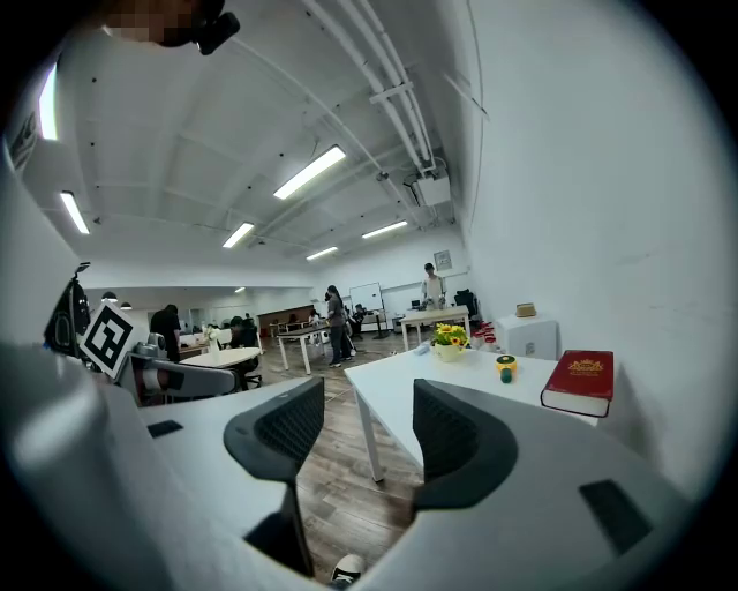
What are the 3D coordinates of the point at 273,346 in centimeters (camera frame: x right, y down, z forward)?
(-317.9, 186.2, 546.9)

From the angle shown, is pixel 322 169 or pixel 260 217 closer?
pixel 322 169

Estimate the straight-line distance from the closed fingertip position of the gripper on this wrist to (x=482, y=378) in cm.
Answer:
62.2

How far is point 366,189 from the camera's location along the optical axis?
3.656 m

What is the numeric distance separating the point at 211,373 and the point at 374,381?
640 mm

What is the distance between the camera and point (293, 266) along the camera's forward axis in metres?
6.096

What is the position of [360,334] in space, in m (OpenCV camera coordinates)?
(-0.194, 1.373, 5.694)

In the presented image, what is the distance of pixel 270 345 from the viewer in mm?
5466

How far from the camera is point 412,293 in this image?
556.2 centimetres

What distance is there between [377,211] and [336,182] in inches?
69.69

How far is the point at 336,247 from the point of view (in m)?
5.564

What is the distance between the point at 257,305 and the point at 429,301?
5.802 metres

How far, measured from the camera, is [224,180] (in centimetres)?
248.5

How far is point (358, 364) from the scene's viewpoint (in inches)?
126.51

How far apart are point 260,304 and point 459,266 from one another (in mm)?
6972

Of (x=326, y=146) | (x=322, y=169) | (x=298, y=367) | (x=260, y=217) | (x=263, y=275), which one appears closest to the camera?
(x=322, y=169)

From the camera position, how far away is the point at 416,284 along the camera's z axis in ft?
18.105

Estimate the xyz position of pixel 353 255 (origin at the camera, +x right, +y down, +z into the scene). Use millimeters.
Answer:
(-475, -1386, 6395)

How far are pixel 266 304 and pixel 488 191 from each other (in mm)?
6844

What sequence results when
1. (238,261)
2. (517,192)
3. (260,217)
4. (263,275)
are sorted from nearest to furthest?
(517,192) → (260,217) → (238,261) → (263,275)

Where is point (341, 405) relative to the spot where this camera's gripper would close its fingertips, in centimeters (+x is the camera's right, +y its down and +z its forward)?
(-28.3, 129.9, 176.2)

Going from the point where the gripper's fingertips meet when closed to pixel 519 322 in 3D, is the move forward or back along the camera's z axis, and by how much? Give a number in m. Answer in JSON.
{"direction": "forward", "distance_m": 0.641}

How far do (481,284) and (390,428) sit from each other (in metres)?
3.574

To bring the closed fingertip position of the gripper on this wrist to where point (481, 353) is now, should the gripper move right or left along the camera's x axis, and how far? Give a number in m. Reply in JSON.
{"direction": "right", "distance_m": 0.550}

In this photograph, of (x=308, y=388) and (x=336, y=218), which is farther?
(x=336, y=218)

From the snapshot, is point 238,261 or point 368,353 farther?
point 238,261

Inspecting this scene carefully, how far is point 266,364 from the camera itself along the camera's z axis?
3770 millimetres
